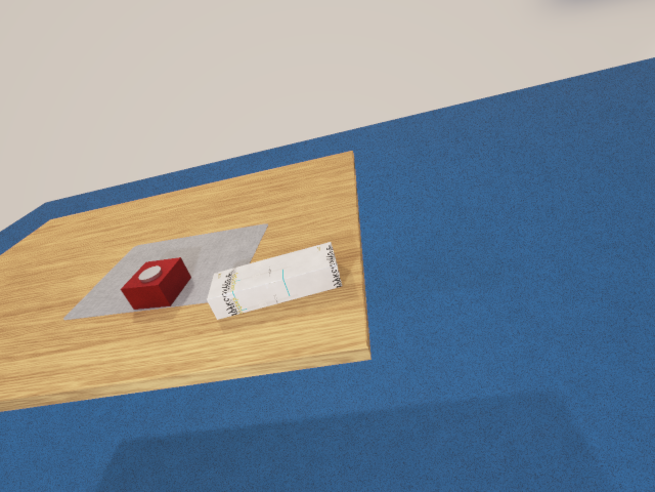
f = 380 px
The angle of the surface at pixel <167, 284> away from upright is 1°.
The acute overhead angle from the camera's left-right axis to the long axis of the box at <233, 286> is 6°.
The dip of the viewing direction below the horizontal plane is 30°.
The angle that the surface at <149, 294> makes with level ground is 90°.
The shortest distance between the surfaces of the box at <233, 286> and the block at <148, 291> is 11 centimeters.
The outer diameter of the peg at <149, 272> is 4 centimeters.
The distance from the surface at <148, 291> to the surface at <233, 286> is 20 centimeters.
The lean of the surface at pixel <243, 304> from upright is 0°.
